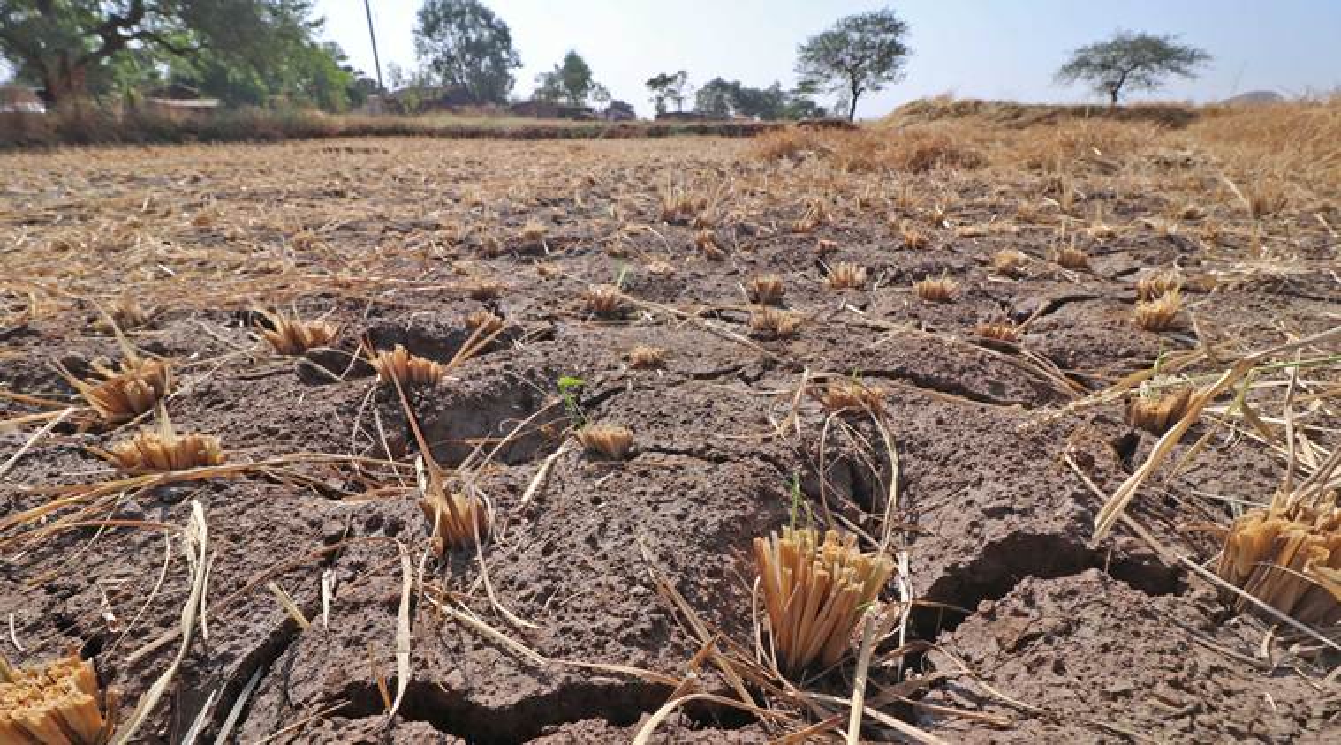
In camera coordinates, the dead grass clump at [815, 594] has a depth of 49.3cm.
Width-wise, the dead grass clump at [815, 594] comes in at 10.0cm.
